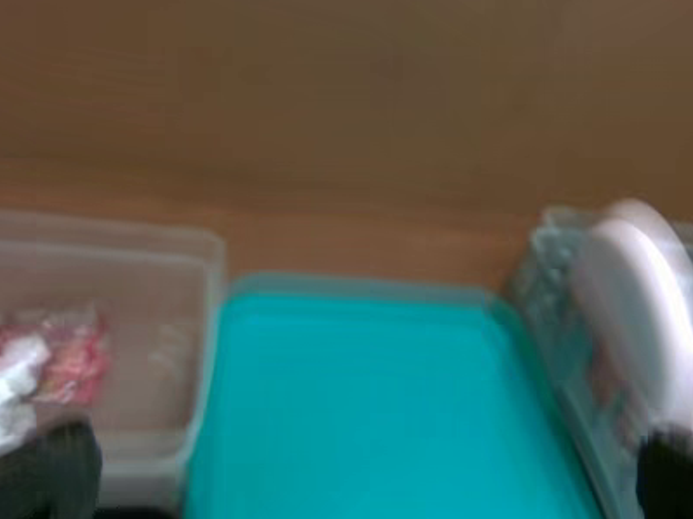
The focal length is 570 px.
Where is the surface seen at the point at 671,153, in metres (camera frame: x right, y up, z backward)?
(0.416, 0.136, -0.698)

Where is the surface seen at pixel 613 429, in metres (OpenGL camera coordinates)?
(0.213, -0.135, -0.440)

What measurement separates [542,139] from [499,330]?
0.246 m

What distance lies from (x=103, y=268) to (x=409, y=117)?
0.364 meters

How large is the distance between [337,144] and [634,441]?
1.407 ft

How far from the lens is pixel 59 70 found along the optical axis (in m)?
0.586

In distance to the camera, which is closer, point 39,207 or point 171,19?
point 171,19

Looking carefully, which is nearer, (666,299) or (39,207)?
(666,299)

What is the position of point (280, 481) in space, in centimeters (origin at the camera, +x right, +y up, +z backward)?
(-4.9, -16.6, -42.7)

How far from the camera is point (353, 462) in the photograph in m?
0.451

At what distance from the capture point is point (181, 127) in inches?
24.94

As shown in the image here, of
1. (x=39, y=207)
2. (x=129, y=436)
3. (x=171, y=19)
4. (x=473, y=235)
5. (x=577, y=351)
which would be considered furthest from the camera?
(x=473, y=235)

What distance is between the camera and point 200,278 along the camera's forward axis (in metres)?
0.453

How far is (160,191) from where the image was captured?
68.8 cm

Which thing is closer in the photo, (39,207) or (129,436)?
(129,436)

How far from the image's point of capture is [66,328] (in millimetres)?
459

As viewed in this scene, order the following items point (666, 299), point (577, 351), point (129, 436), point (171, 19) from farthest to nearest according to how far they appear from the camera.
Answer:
point (171, 19), point (577, 351), point (129, 436), point (666, 299)

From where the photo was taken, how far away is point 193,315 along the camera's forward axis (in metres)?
0.485

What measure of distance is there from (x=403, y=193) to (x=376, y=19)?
220 mm

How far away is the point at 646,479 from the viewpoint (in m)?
0.091

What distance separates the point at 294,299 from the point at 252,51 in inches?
10.15

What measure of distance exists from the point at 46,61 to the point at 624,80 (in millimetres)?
626

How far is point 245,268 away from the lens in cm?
61.4
